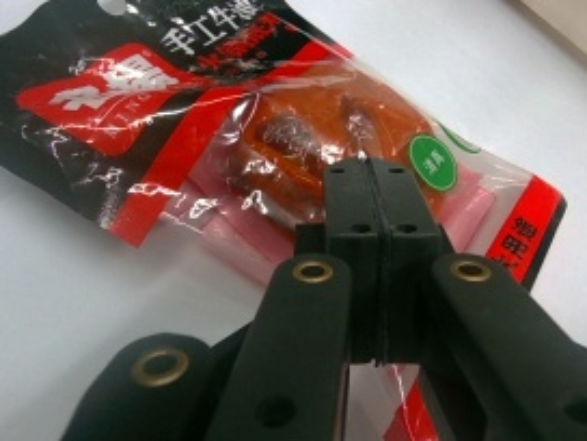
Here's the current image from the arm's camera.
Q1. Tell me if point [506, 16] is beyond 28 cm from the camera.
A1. no

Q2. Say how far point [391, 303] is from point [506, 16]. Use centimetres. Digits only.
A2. 19.2

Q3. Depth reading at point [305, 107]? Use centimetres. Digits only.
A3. 12.4

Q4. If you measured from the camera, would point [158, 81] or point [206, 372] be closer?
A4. point [206, 372]

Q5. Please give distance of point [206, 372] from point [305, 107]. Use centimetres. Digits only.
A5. 8.2

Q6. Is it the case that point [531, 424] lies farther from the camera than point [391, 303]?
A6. no

